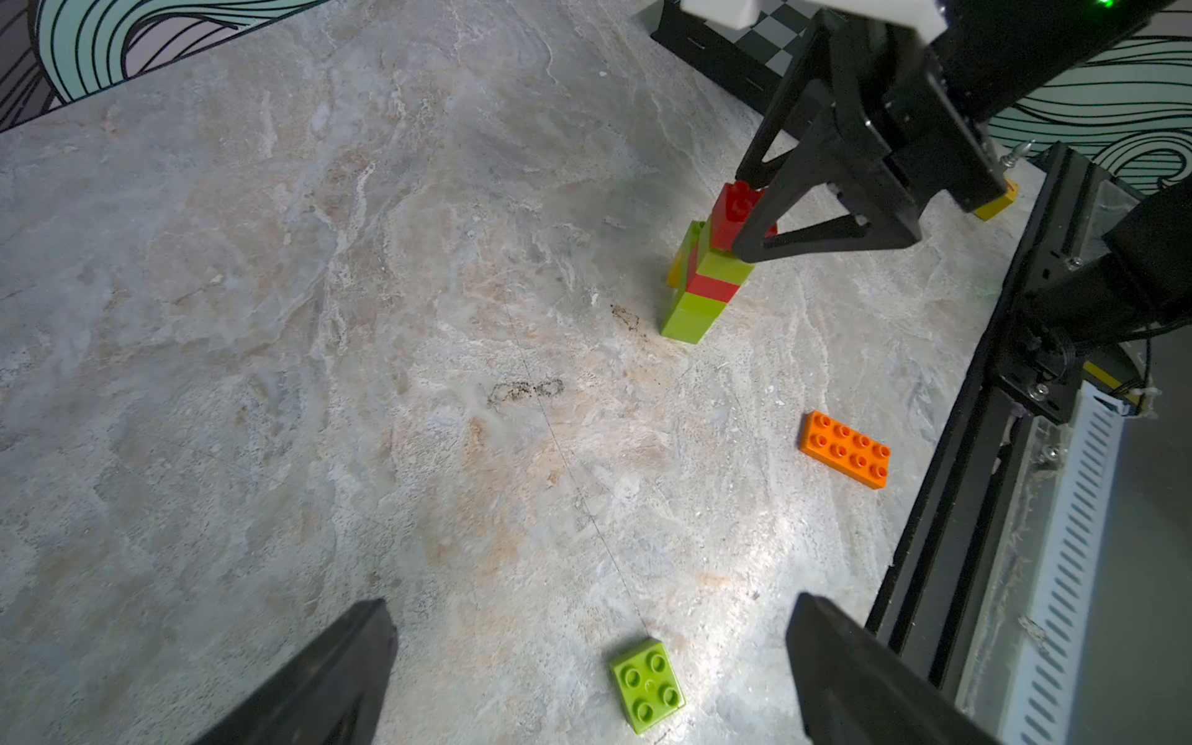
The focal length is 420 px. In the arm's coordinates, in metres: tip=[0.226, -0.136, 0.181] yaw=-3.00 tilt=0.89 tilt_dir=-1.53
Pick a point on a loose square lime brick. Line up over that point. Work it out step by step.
Loose square lime brick: at (645, 686)
Going straight down, the gripper lands at: (553, 592)
Offset right in the image: about 0.054 m
Offset up in the image: about -0.046 m
Image right, in the arm's axes = (cos(yaw), sin(yaw)) = (cos(-3.00), sin(-3.00)) = (-0.990, -0.141)
Image up, in the arm's axes = (-sin(yaw), cos(yaw)) = (0.141, -0.990)
Move = offset right * image right + offset up * image up = 0.054 * (-0.990, -0.141) + (-0.046) * (0.141, -0.990) = (-0.060, 0.038) m
Goal = tip + move = (0.226, -0.136) + (-0.060, 0.038) = (0.166, -0.098) m
Length of the move = sqrt((-0.060)^2 + 0.038^2) = 0.071 m
Lined up before moving (within 0.02 m)? 0.071 >= 0.02, so no
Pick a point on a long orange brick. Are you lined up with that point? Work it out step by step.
Long orange brick: at (846, 451)
Going straight down, the gripper lands at: (553, 592)
Offset right in the image: about 0.218 m
Offset up in the image: about 0.089 m
Image right, in the arm's axes = (cos(yaw), sin(yaw)) = (cos(-3.00), sin(-3.00)) = (-0.990, -0.141)
Image up, in the arm's axes = (-sin(yaw), cos(yaw)) = (0.141, -0.990)
Move = offset right * image right + offset up * image up = 0.218 * (-0.990, -0.141) + 0.089 * (0.141, -0.990) = (-0.203, -0.119) m
Goal = tip + move = (0.226, -0.136) + (-0.203, -0.119) = (0.023, -0.255) m
Length of the move = sqrt((-0.203)^2 + (-0.119)^2) = 0.235 m
Lined up (within 0.02 m)? 0.235 >= 0.02, so no
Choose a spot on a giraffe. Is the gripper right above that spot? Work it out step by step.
Giraffe: at (708, 278)
Going straight down, the gripper lands at: (553, 592)
Offset right in the image: about 0.095 m
Offset up in the image: about 0.180 m
Image right, in the arm's axes = (cos(yaw), sin(yaw)) = (cos(-3.00), sin(-3.00)) = (-0.990, -0.141)
Image up, in the arm's axes = (-sin(yaw), cos(yaw)) = (0.141, -0.990)
Move = offset right * image right + offset up * image up = 0.095 * (-0.990, -0.141) + 0.180 * (0.141, -0.990) = (-0.069, -0.192) m
Goal = tip + move = (0.226, -0.136) + (-0.069, -0.192) = (0.157, -0.328) m
Length of the move = sqrt((-0.069)^2 + (-0.192)^2) = 0.204 m
Lined up (within 0.02 m)? 0.204 >= 0.02, so no
